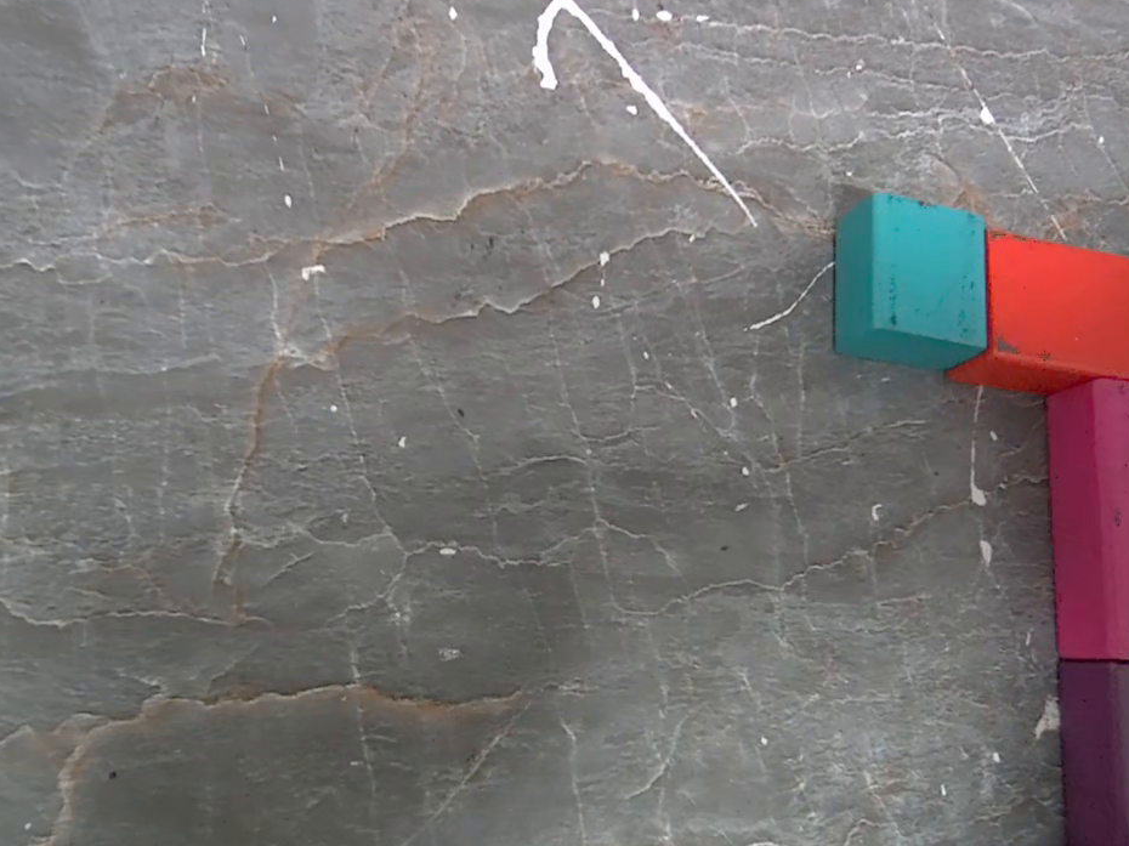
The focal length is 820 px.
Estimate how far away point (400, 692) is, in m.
0.158
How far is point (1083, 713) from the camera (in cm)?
18.5
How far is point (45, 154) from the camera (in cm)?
15.6
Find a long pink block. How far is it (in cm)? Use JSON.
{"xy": [1122, 439], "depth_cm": 18.7}
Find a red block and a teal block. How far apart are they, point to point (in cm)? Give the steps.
Red block: pixel (1089, 313), depth ≈ 18.9 cm
Teal block: pixel (911, 253), depth ≈ 18.0 cm
Gap across the image ≈ 4.7 cm
Depth gap = 18.9 - 18.0 = 0.9 cm
Total distance = √(gap across the image² + depth gap²) = √(4.7² + 0.9²) = 4.8 cm
